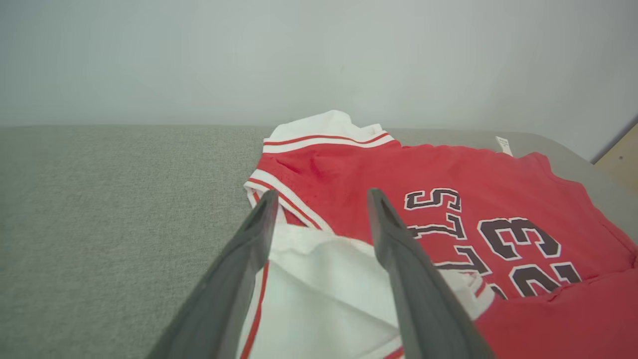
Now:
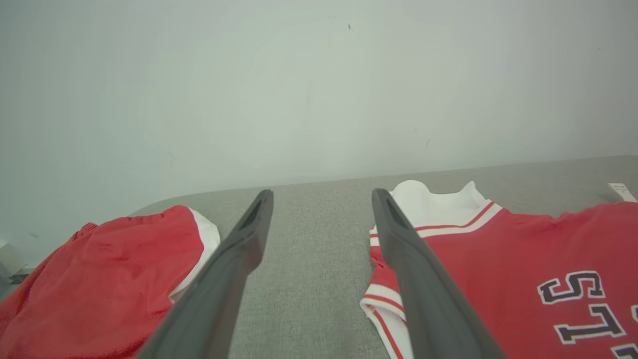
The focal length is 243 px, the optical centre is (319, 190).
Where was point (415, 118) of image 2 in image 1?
[344, 61]
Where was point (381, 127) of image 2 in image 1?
[302, 64]
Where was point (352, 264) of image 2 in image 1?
hidden
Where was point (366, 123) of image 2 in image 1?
[283, 54]
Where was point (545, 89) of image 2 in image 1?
[478, 57]
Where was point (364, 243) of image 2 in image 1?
hidden
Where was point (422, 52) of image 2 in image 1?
out of view
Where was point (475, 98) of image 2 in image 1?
[412, 51]
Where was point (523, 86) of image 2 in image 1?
[459, 48]
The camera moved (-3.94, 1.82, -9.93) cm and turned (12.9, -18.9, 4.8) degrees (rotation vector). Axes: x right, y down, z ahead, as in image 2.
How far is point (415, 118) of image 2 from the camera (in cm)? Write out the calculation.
In image 1: (344, 61)
Lens distortion: small
Corrected for the turn = (344, 61) rotated by (-12.9, 18.9, -4.8) degrees = (416, 113)
Shift in y = 113 − 118 = -5 px, too small to triangulate
Depth ≈ 54.0 cm
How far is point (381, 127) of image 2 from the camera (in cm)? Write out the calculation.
In image 1: (302, 64)
Lens distortion: small
Corrected for the turn = (302, 64) rotated by (-12.9, 18.9, -4.8) degrees = (374, 124)
Shift in x = 374 − 381 = -7 px, too small to triangulate
Depth ≈ 54.5 cm
